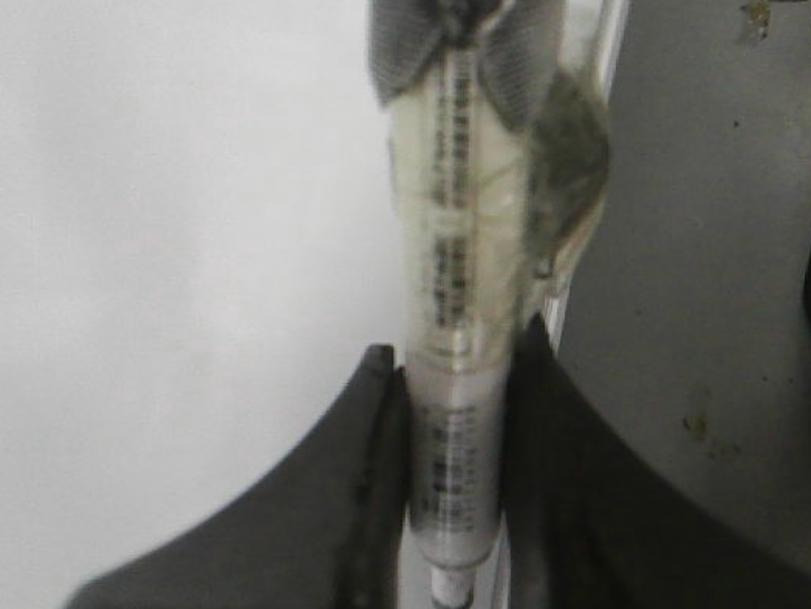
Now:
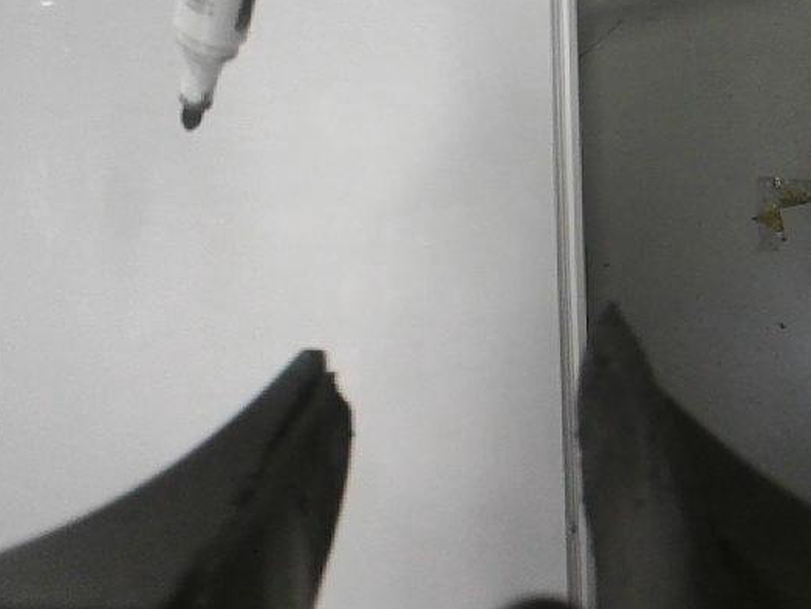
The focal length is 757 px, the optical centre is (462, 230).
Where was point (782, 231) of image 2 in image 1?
[765, 27]
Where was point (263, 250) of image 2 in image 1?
out of view
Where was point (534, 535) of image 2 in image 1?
hidden
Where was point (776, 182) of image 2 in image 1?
out of view
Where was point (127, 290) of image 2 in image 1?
out of view
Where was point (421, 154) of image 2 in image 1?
out of view
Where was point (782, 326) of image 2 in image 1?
[736, 123]
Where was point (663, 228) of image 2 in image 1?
[646, 0]
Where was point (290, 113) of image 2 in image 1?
out of view
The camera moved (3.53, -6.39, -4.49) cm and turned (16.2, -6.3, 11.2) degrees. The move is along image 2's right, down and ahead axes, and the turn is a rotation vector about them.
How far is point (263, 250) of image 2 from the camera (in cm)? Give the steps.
In image 1: out of view, so can't triangulate
Depth by eye ≈ 30.1 cm
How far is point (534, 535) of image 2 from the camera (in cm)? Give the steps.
In image 1: hidden, so can't triangulate
Depth by eye ≈ 35.4 cm
